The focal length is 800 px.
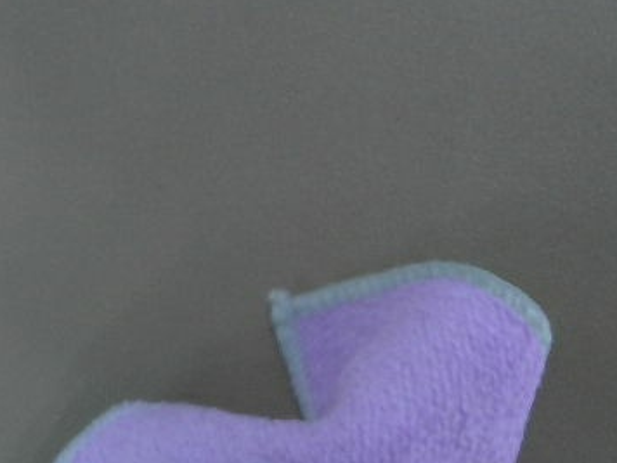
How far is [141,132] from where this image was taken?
0.210 meters

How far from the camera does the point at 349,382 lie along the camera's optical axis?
0.600ft

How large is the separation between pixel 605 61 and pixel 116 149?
0.126 m

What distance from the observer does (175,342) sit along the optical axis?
0.692ft

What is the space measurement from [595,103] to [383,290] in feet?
0.225

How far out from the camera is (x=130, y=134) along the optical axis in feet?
0.690

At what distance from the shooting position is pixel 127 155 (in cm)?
21.0

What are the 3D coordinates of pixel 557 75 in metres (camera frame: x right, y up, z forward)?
(0.061, 0.038, 0.197)

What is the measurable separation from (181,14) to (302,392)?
10.2 cm

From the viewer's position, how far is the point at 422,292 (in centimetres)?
19.6

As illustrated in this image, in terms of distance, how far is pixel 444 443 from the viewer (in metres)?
0.174

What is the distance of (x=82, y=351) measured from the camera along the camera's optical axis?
0.703 ft

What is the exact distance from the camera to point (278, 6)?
8.04 inches

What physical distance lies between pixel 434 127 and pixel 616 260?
5.4 cm

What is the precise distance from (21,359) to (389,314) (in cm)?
10.1

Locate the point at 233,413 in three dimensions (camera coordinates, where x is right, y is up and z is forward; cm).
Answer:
(-2.0, -4.7, 20.9)

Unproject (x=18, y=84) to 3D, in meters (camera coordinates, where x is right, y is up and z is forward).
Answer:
(-0.079, 0.040, 0.213)
